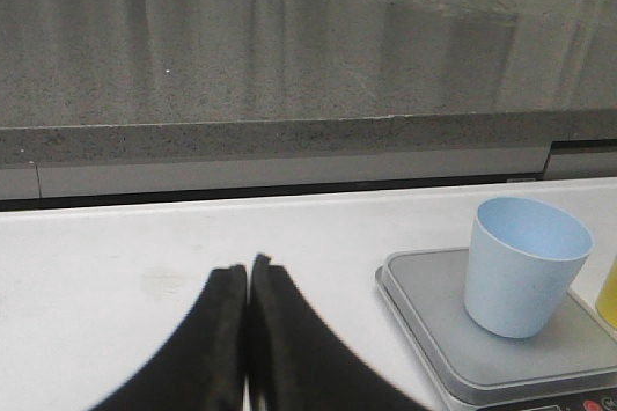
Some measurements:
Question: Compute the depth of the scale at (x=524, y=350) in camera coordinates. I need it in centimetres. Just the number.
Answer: 40.7

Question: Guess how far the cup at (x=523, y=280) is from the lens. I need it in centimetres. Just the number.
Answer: 38.3

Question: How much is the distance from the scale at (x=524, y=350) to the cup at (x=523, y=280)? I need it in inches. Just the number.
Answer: 2.4

